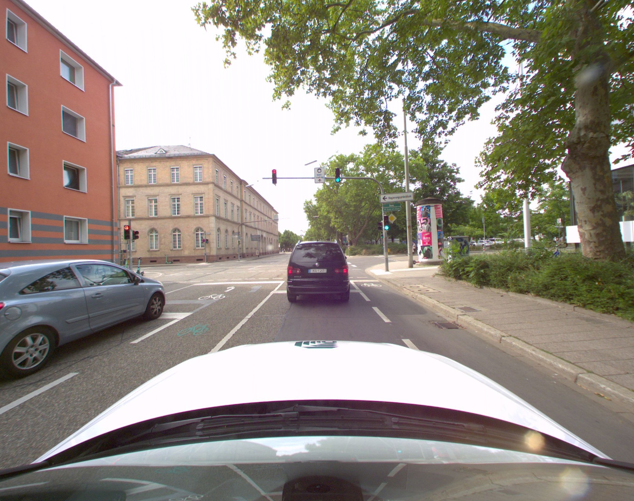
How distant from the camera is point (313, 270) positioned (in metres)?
6.59

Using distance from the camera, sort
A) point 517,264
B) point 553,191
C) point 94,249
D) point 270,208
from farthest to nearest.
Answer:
point 270,208
point 553,191
point 94,249
point 517,264

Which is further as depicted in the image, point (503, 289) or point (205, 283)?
point (205, 283)

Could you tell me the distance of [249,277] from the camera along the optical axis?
13.3 metres

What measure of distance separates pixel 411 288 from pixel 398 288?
2.65 feet

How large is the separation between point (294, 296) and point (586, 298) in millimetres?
5962

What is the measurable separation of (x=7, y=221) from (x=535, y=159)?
17.8 m

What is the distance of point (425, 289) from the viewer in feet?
27.3

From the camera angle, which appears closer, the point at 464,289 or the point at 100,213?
the point at 464,289

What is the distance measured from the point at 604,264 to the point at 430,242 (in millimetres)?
11302

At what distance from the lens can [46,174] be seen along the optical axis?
11637mm

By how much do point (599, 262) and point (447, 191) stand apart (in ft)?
107

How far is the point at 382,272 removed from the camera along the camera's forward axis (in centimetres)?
1410

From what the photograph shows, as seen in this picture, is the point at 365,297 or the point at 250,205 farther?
the point at 250,205

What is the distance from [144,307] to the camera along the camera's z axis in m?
5.32

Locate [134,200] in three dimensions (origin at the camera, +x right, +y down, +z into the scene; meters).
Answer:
(-23.44, -6.29, 32.29)

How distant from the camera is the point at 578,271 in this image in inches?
194

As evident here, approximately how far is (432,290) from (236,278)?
926cm

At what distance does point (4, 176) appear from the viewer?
10039mm

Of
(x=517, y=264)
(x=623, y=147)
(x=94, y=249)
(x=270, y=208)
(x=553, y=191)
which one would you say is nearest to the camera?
(x=623, y=147)

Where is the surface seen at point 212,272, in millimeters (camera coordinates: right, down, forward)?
(-7206, 1495, 17693)

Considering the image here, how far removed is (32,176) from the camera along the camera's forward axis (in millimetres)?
11052

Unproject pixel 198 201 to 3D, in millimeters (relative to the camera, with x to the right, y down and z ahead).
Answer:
(-15219, -6258, 32623)
